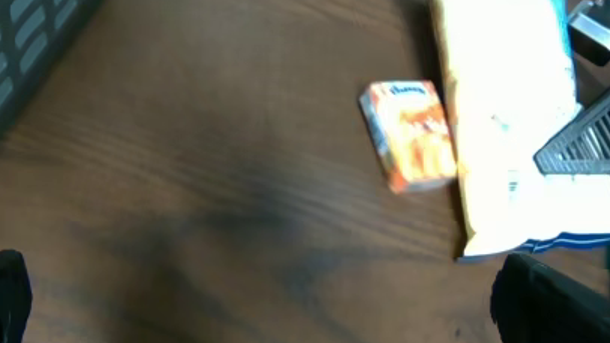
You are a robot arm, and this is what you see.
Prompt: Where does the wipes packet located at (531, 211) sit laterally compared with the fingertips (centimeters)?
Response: right 17.8

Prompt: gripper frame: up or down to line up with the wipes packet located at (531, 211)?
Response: down

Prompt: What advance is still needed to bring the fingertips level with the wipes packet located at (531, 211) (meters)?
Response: 0.183

